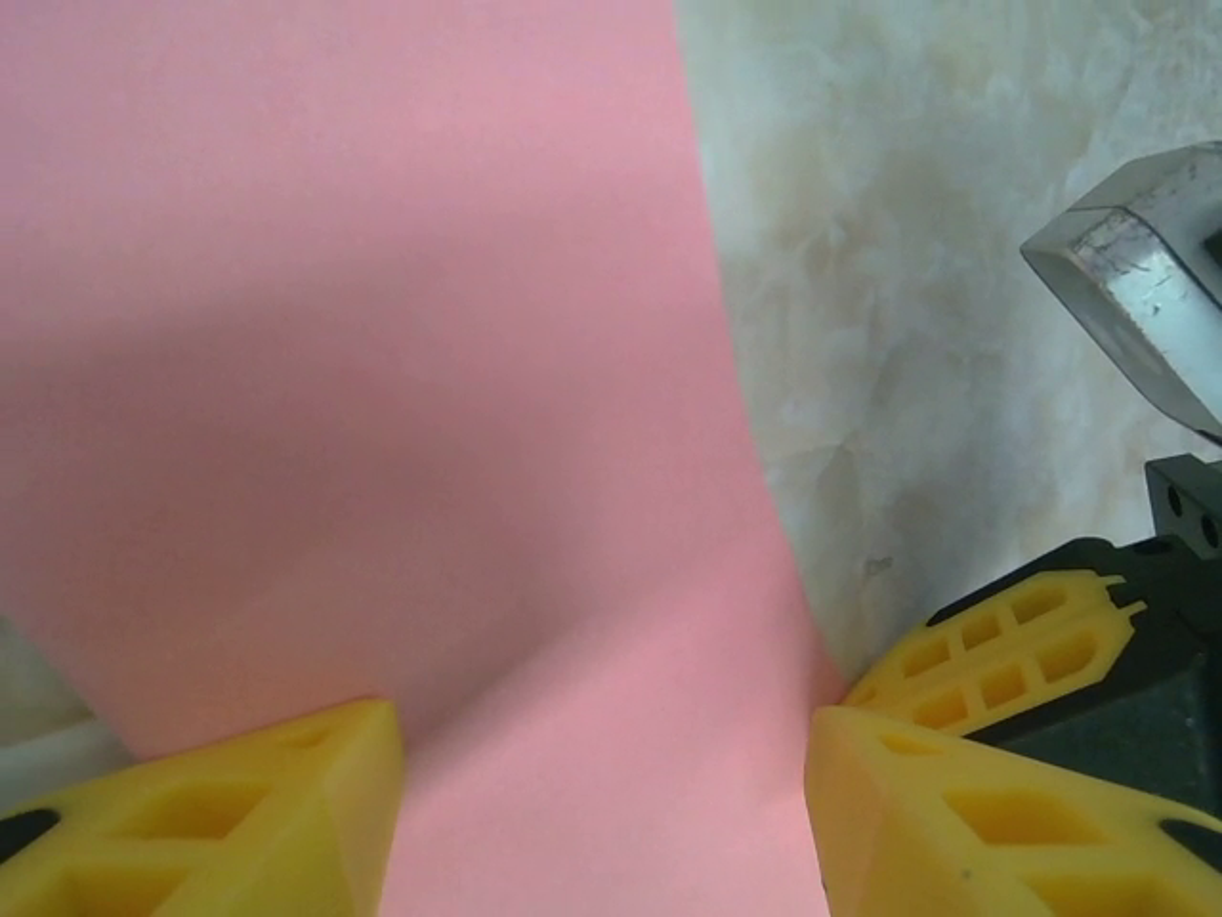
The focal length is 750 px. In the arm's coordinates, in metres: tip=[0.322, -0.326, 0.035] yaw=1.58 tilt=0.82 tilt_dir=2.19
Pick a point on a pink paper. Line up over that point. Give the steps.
Pink paper: at (371, 411)
Going straight down, the gripper lands at: (514, 698)
Gap right in the picture: about -0.022 m
Gap up in the picture: about 0.040 m
Picture right, in the arm's axes = (cos(yaw), sin(yaw)) = (cos(1.58), sin(1.58)) = (-0.009, 1.000)
Picture up, in the arm's axes = (-sin(yaw), cos(yaw)) = (-1.000, -0.009)
Move = gap right * picture right + gap up * picture up = -0.022 * (-0.009, 1.000) + 0.040 * (-1.000, -0.009) = (-0.040, -0.022) m
Goal = tip + move = (0.322, -0.326) + (-0.040, -0.022) = (0.282, -0.348) m
Distance to move = sqrt((-0.040)^2 + (-0.022)^2) = 0.046 m
Lined up already (within 0.02 m)? 0.046 >= 0.02, so no
